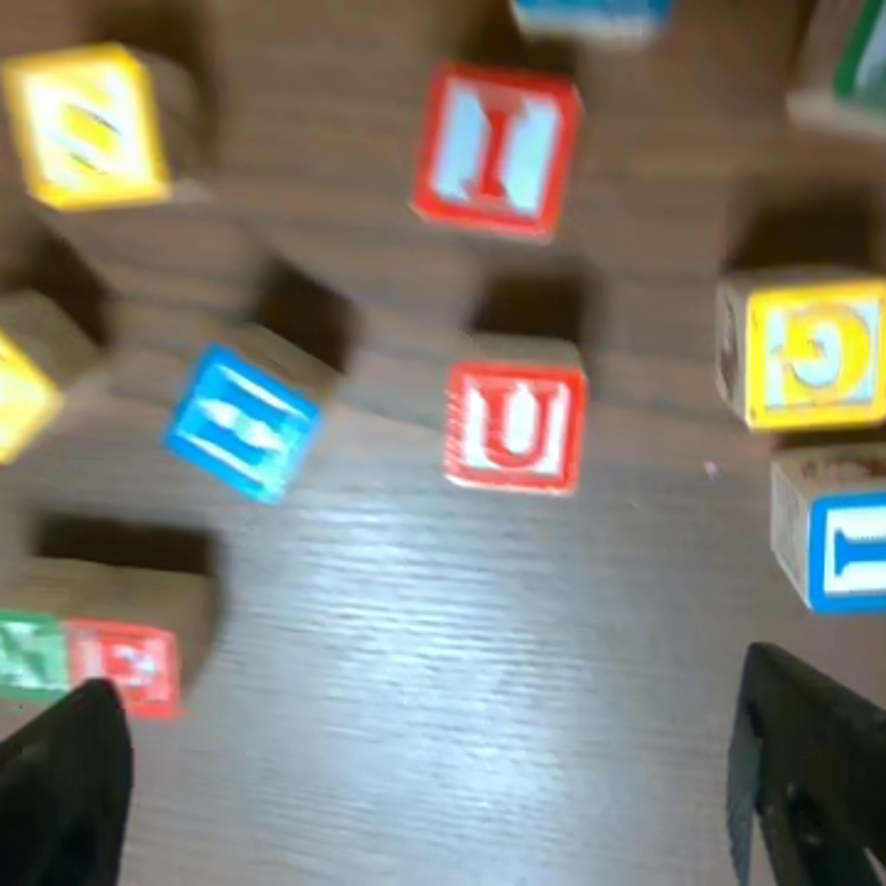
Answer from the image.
With x growing to the right, is centre_x minus the yellow block near (x=823, y=328)'s x less than zero?
yes
To shift a digital zoom from framing the blue-framed block near (x=244, y=427) to framing the yellow block near (x=823, y=328), which horizontal direction must the view pan in the image, right or left?
right
